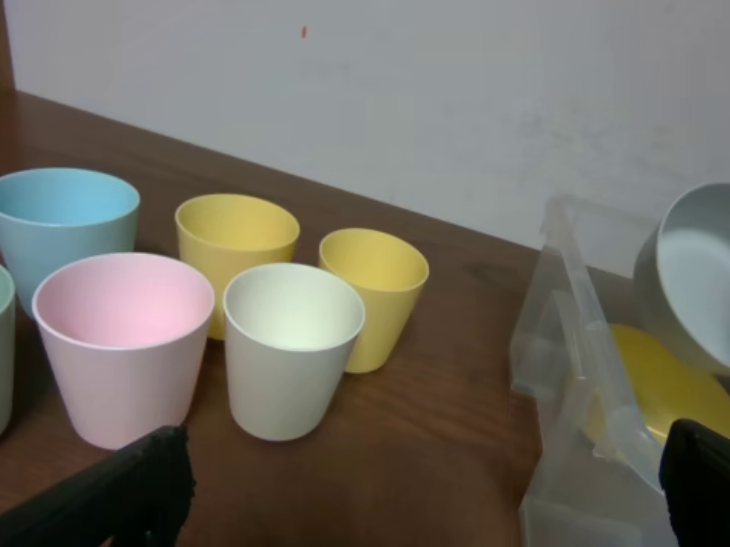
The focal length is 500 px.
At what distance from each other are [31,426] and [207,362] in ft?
0.32

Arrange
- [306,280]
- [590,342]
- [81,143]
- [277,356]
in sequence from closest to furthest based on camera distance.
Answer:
[590,342], [277,356], [306,280], [81,143]

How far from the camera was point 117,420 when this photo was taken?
25.4 cm

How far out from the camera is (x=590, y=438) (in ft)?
0.63

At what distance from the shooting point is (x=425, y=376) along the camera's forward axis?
1.222 feet

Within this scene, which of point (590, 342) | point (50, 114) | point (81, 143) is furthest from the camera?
point (50, 114)

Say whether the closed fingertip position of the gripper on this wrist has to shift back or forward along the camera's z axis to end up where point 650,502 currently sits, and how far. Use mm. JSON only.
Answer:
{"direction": "forward", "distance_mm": 77}

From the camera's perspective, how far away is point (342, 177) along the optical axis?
25.04 inches

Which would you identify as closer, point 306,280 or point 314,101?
point 306,280

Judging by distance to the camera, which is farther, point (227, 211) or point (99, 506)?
point (227, 211)

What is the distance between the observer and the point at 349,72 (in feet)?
1.88

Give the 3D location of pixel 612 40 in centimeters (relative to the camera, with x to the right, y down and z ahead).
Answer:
(25.6, -24.3, 48.5)

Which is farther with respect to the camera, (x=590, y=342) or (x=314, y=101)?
(x=314, y=101)

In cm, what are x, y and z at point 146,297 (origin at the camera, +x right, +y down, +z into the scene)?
(-12.0, 1.3, 28.8)

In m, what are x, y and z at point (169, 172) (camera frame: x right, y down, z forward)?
(-0.217, -0.114, 0.579)

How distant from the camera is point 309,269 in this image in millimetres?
303

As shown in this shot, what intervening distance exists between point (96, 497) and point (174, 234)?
0.42 metres

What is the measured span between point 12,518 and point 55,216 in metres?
0.33

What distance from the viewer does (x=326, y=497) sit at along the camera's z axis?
0.27m

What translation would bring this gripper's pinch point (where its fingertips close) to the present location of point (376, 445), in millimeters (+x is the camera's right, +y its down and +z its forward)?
(-1, 74, 213)

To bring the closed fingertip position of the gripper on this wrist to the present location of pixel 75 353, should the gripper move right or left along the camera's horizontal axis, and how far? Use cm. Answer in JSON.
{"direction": "left", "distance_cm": 13.2}

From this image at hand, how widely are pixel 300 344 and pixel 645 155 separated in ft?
1.49

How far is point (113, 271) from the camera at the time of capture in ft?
0.91

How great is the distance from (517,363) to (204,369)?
231 millimetres

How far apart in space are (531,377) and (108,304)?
286mm

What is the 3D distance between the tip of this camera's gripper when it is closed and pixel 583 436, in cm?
15.0

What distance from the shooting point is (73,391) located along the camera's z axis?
244 millimetres
